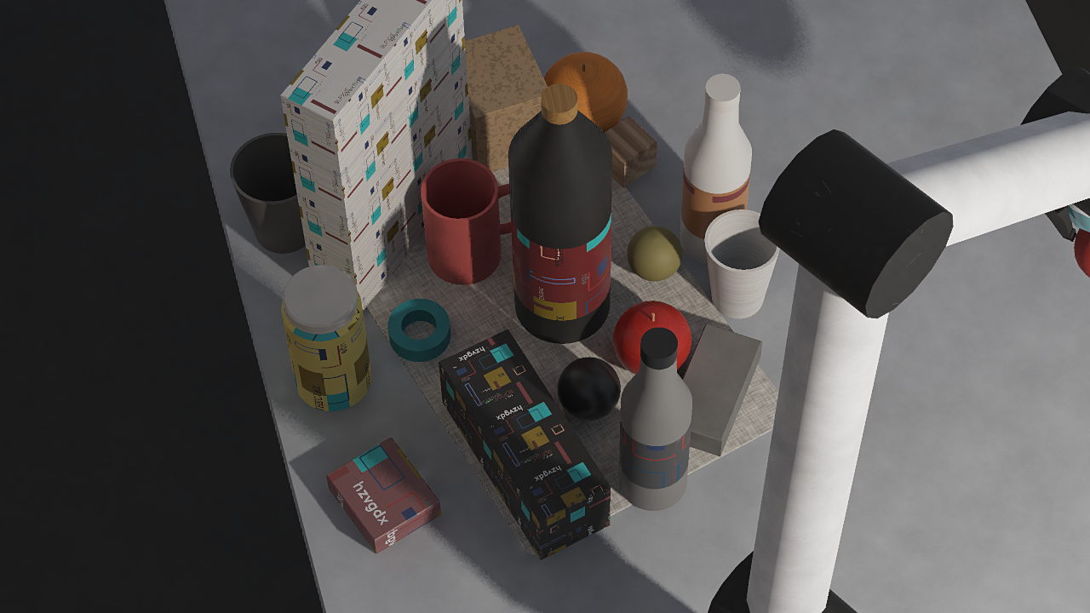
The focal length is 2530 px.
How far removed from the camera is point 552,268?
7.236 feet

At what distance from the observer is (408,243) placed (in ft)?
7.72

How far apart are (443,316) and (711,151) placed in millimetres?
291

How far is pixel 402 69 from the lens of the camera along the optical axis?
215.5 cm

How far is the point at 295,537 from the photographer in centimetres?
289.8

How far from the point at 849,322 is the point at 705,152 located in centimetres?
68.1

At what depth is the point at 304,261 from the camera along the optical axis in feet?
7.76

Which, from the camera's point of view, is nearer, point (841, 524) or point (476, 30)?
point (841, 524)

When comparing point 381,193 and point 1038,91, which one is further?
point 1038,91

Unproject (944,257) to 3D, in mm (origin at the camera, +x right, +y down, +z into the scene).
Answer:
(372, -46, 2358)

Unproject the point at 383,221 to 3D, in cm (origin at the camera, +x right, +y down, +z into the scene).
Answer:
(-14.5, -7.6, 227.4)

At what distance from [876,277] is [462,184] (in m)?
0.89

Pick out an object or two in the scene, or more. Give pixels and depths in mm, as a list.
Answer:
- ball [588,388]: 2222 mm

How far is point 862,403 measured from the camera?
5.443ft

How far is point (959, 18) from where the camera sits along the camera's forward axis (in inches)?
98.84

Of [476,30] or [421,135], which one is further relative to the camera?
[476,30]

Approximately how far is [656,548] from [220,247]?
1080 mm

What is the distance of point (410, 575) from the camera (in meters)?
2.19
